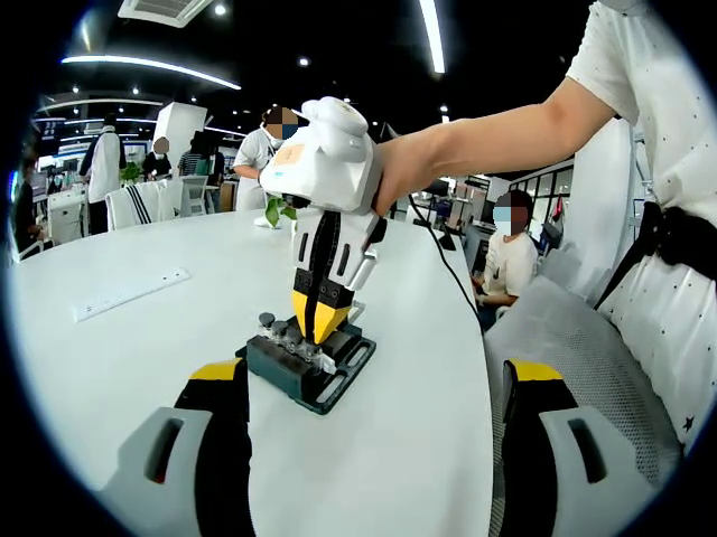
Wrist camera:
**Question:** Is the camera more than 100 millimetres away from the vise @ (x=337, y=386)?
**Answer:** Yes.

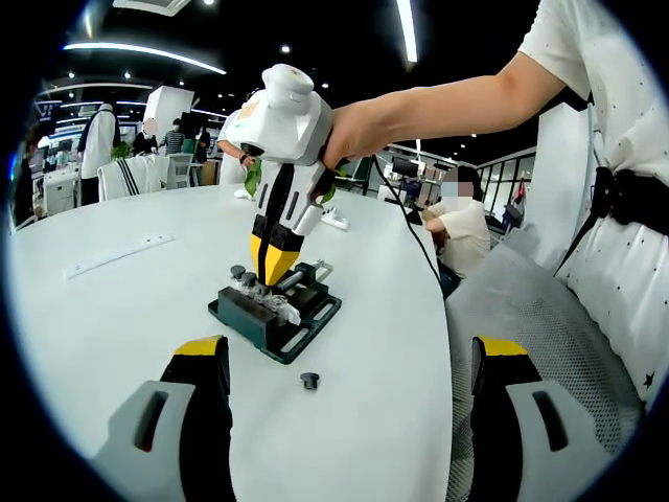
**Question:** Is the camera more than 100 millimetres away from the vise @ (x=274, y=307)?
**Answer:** Yes.

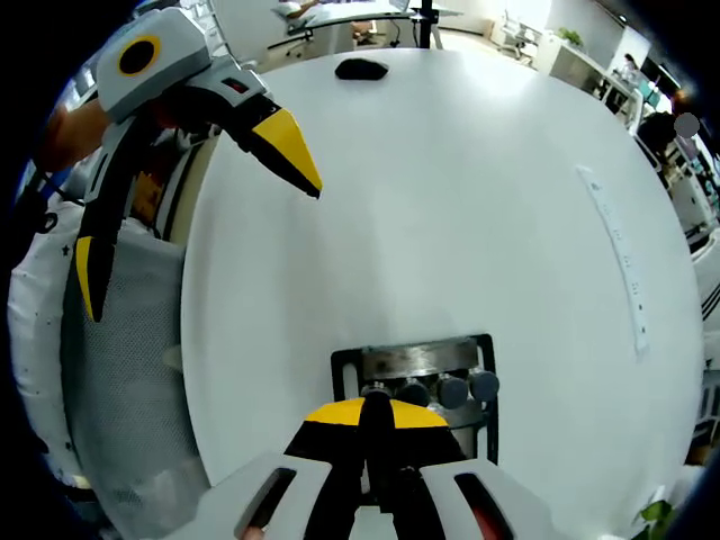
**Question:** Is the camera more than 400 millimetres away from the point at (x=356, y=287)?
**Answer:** No.

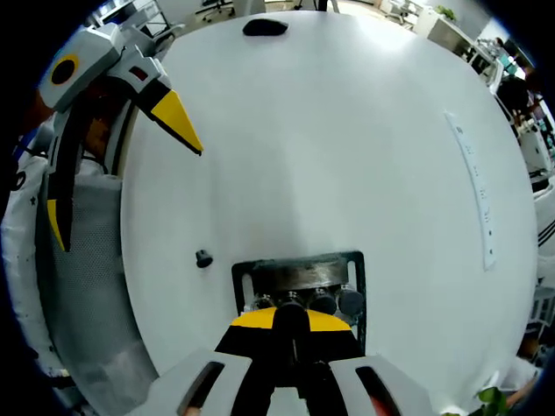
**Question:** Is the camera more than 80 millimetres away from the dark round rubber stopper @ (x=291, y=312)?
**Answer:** Yes.

